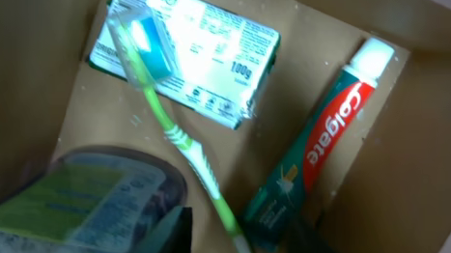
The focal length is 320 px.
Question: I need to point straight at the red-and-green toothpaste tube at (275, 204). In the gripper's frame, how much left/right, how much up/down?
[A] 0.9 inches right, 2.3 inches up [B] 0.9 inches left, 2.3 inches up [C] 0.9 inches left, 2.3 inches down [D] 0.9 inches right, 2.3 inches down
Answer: D

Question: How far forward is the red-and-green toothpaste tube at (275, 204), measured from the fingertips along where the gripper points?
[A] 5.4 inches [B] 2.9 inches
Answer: B

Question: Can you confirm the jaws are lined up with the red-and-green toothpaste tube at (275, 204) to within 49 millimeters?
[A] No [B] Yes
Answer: A

